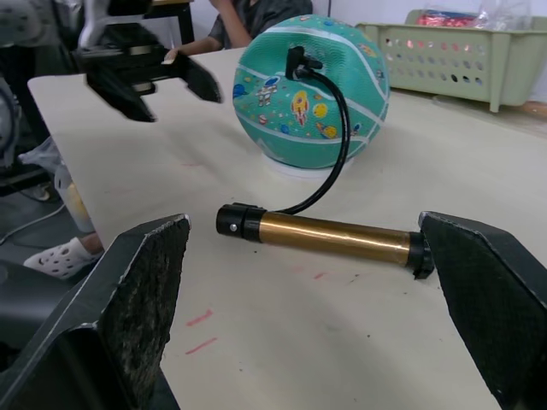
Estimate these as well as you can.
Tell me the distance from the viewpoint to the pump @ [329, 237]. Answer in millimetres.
Looks like 287mm.
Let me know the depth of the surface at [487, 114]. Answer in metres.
The depth is 0.537m.
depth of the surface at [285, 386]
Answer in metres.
I'd estimate 0.203m.
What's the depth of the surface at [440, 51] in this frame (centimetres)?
I'd say 54.1cm.
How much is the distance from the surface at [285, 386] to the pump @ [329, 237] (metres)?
Best guess: 0.124m.
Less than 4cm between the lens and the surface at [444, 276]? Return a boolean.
False
